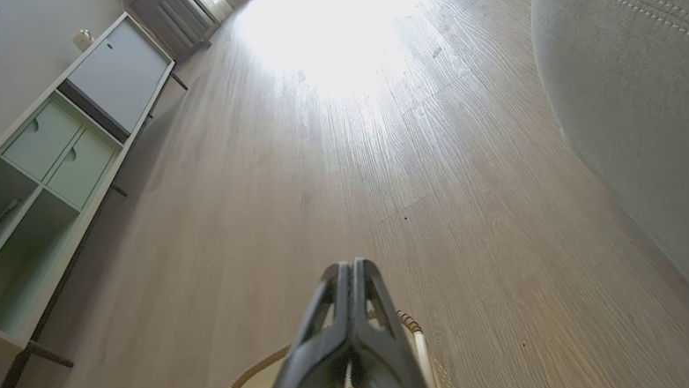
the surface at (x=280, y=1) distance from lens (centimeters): 263.9
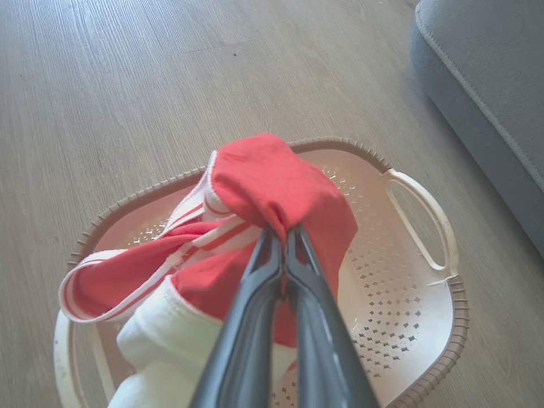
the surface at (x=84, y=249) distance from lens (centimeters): 21.1
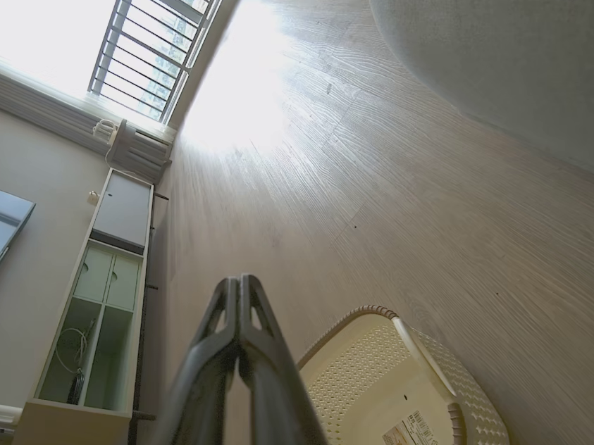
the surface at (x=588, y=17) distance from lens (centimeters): 20.0
